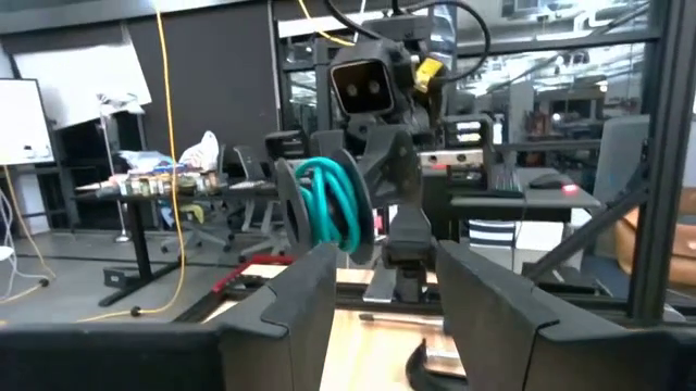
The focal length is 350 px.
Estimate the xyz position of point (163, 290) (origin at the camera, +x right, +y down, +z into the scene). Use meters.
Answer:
(-1.410, 0.688, 2.628)

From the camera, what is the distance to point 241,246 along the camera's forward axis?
3408 millimetres

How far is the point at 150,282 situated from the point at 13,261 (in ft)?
5.396

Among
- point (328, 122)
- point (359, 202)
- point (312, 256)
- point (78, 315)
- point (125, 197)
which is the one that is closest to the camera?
point (312, 256)

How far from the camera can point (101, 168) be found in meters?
3.886

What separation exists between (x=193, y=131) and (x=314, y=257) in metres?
3.923

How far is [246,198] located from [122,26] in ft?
9.238

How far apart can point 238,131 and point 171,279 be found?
5.100 feet

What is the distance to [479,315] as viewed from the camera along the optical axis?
0.078m

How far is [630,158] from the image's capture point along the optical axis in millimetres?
1368

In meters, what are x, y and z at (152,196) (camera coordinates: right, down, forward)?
(-1.205, -0.019, 2.125)

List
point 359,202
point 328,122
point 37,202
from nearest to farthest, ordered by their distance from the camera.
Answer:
point 359,202, point 328,122, point 37,202

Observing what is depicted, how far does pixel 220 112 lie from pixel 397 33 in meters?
3.583

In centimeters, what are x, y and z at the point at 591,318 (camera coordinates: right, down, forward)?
(4.1, 2.1, 6.0)

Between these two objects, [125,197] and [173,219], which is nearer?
[125,197]

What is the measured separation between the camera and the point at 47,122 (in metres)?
3.694

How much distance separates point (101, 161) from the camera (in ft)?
12.649

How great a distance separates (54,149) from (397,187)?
483.0 cm

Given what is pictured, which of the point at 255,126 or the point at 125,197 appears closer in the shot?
the point at 125,197

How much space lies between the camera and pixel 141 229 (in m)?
2.693

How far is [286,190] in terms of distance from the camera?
7.13 inches

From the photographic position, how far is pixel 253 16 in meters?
3.343
